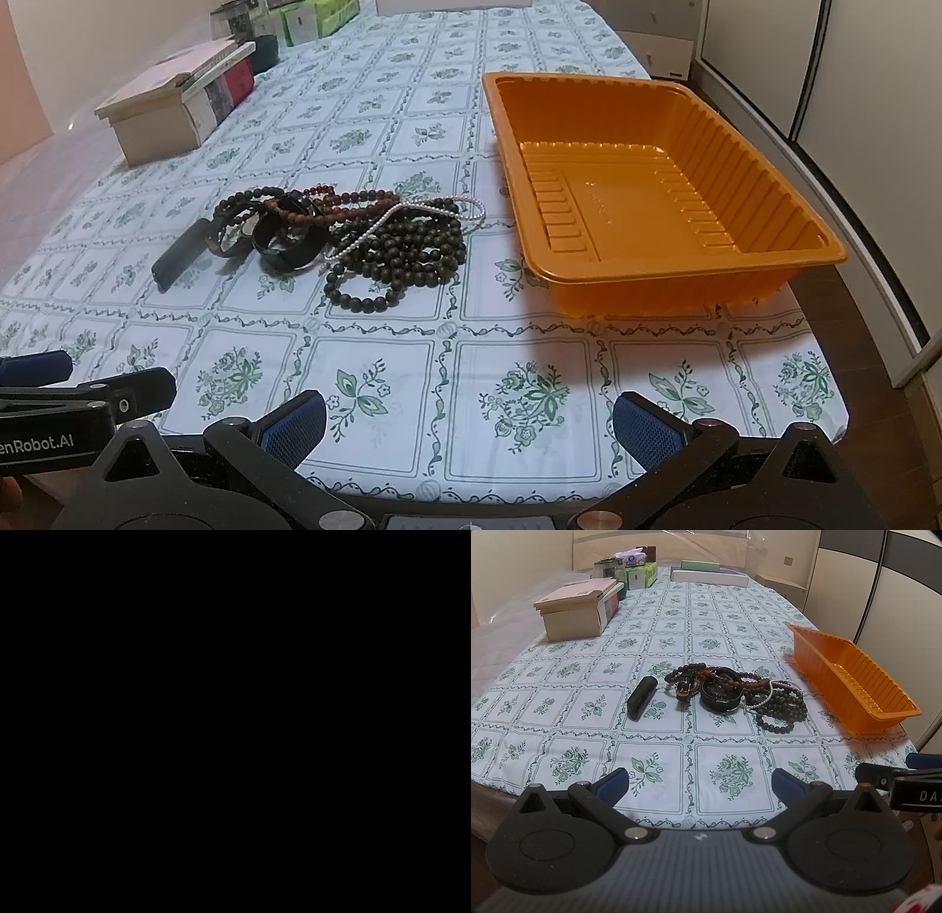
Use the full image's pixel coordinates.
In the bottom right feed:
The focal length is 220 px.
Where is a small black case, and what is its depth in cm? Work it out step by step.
Pixel: (641, 698)
Opposite edges: (632, 691), (649, 702)
Size in the image = sqrt((649 - 632)^2 + (702 - 691)^2) = 20 px
Actual size ≈ 2.7 cm
Distance = focal length * actual size / size in the image = 220 * 2.7 / 20 = 29.7 cm
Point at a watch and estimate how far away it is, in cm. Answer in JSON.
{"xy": [685, 686], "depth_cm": 26.8}
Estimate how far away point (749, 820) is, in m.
0.183
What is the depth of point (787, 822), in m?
0.063
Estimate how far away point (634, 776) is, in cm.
20.6
